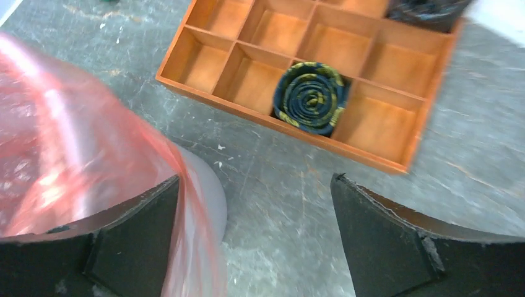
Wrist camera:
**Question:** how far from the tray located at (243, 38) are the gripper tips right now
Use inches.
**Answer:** 11.2in

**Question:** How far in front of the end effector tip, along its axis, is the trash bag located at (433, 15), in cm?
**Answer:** 21.3cm

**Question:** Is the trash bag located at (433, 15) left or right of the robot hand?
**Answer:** Right

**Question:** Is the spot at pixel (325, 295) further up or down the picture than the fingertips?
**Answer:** Down

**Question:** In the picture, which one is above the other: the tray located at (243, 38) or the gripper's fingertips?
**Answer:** The tray located at (243, 38)

